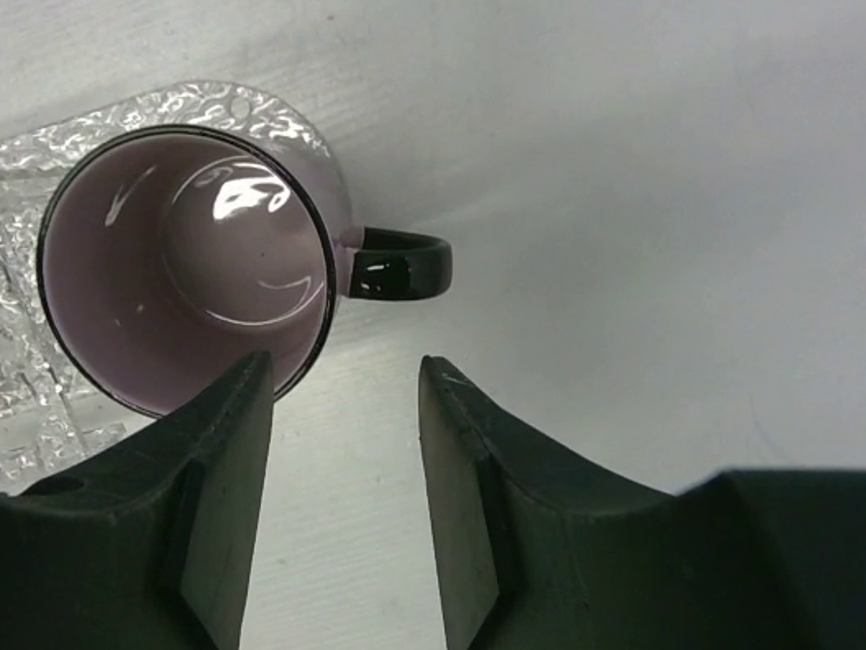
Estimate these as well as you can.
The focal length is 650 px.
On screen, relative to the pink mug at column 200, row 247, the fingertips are lower.
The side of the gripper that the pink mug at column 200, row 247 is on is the left.
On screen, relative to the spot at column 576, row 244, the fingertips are lower.
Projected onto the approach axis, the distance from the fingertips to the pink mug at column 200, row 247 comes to 4 inches.
